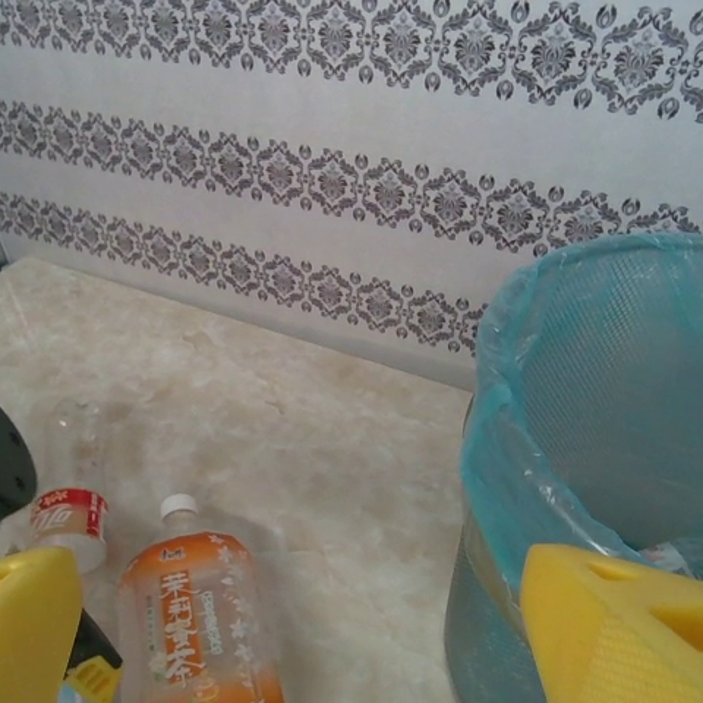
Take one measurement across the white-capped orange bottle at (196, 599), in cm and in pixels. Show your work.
Real span ≈ 9.9 cm
Edge pixels: (119, 604), (263, 596)
Apparent span = √((263 - 119)² + (604 - 596)²) = 144 px
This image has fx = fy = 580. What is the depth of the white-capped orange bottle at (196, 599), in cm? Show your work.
Distance from the camera = focal length × real span / apparent span = 580 × 9.9 / 144 = 39.9 cm
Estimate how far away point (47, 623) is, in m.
0.083
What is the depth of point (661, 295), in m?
0.340
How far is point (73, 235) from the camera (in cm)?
80.6
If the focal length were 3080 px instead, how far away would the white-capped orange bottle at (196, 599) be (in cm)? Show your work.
Distance from the camera = focal length × real span / apparent span = 3080 × 9.9 / 144 = 211.8 cm
